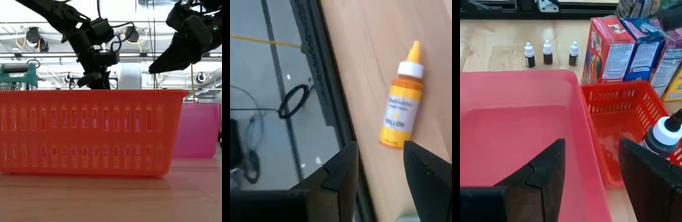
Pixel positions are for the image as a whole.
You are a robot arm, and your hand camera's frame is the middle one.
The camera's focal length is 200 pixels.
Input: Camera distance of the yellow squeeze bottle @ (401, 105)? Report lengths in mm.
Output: 199 millimetres
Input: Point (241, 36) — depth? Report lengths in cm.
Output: 214.9 centimetres
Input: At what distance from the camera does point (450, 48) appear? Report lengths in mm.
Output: 200 millimetres
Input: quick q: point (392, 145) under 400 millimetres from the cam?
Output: yes
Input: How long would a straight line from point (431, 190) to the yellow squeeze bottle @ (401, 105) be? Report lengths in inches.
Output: 5.5 inches
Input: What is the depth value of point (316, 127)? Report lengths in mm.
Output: 1485 millimetres
